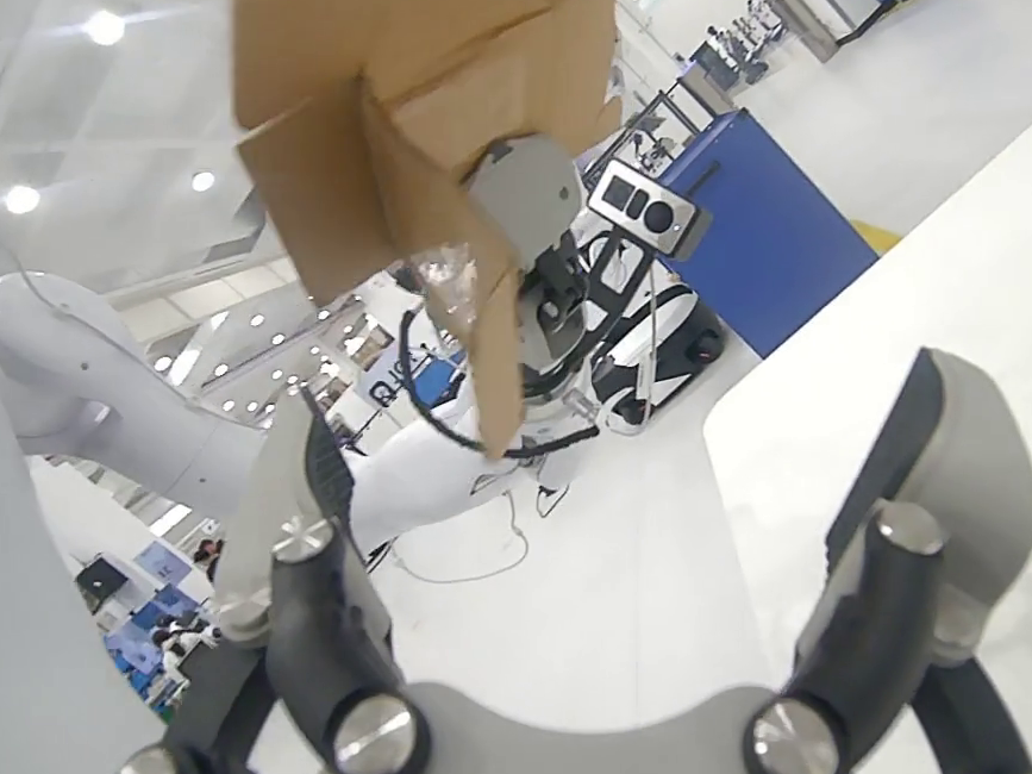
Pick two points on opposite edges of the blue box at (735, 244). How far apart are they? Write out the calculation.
Actual size ~ 38.5 cm
Endpoints: (690, 286), (808, 179)
Size in pixels = sqrt((808 - 690)**2 + (286 - 179)**2) = 159 px
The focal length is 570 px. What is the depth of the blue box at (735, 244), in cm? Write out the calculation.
Depth = focal length * actual size / size in pixels = 570 * 38.5 / 159 = 138.0 cm
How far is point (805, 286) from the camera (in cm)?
150.1
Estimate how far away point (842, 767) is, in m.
0.06
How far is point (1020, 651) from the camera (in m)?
0.28
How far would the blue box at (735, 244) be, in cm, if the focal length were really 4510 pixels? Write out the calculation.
Depth = focal length * actual size / size in pixels = 4510 * 38.5 / 159 = 1092.0 cm
